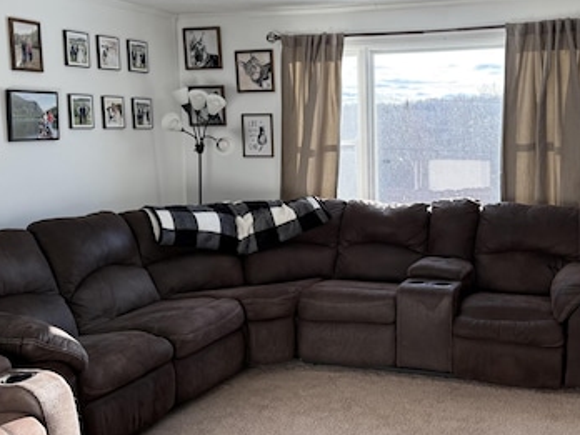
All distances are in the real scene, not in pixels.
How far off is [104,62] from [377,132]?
185 cm

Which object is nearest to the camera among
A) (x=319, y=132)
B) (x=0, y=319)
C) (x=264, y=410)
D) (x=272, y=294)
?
(x=0, y=319)

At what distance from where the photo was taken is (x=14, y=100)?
422 cm

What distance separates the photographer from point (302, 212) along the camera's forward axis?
192 inches

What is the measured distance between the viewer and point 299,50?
520 centimetres

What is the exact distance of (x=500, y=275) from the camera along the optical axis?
4.36 meters

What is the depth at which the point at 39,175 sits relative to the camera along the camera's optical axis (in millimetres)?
4423

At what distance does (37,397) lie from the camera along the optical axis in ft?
8.48

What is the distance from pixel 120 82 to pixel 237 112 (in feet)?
2.84

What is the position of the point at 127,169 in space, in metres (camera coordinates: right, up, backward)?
(-1.08, 0.32, -5.18)

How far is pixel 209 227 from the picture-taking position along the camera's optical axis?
15.5 ft

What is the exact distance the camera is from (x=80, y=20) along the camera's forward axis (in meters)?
4.73

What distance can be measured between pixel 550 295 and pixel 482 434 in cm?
105

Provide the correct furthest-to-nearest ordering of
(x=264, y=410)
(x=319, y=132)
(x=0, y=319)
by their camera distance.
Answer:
1. (x=319, y=132)
2. (x=264, y=410)
3. (x=0, y=319)

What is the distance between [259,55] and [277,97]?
0.32 meters

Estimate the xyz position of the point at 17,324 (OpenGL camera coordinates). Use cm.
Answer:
(-104, -41, -301)

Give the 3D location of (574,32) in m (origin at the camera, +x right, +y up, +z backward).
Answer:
(1.75, 1.14, -4.47)

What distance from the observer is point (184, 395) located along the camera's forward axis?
3717 mm

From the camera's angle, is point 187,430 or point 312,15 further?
point 312,15

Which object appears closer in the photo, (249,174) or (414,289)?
(414,289)

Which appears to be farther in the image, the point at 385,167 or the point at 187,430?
the point at 385,167

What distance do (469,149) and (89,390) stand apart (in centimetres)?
297

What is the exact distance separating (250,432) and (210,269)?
1455 millimetres
